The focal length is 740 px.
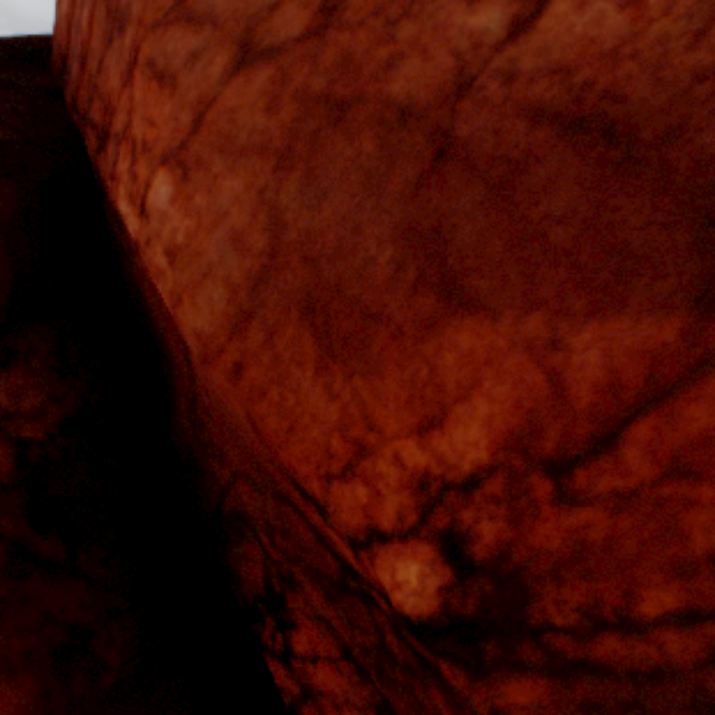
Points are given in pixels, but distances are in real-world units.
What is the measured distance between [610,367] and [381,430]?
1.24 meters

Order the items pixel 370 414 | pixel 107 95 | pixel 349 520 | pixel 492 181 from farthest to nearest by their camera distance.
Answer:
pixel 107 95 → pixel 349 520 → pixel 370 414 → pixel 492 181

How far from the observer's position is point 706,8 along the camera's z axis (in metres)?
3.32

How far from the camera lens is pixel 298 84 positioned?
4438mm

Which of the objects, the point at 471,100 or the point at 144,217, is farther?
the point at 144,217

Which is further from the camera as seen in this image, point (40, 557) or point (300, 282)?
point (40, 557)

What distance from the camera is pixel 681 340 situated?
3259mm

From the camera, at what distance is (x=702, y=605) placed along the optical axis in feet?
10.8

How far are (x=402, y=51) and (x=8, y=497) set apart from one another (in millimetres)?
4318

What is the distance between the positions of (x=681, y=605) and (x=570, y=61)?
2.57m

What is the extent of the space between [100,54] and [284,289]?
113 inches

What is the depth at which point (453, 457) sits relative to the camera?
3.78m

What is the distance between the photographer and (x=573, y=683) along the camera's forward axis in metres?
3.73

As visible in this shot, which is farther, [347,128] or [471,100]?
[347,128]

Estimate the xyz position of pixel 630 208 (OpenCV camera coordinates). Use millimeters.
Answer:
(1252, -694, 3409)

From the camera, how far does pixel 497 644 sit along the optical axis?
13.0 feet

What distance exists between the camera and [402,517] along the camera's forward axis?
162 inches

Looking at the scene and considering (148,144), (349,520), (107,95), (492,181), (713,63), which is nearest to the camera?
(713,63)

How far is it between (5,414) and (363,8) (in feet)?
13.4

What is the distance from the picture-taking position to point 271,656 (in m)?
6.57

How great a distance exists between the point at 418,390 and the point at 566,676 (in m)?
1.56

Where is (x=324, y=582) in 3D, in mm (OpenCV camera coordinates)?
(-260, 1667, 5621)

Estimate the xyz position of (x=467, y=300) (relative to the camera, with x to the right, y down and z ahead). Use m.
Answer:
(0.55, -0.30, 3.76)
